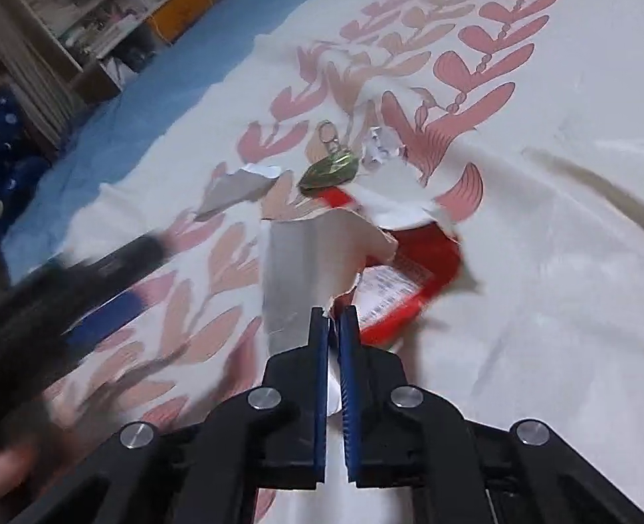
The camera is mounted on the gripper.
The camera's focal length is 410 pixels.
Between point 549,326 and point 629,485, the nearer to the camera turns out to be point 629,485.
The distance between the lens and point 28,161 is 141.9cm.
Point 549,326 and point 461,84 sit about 25.8cm from each other.
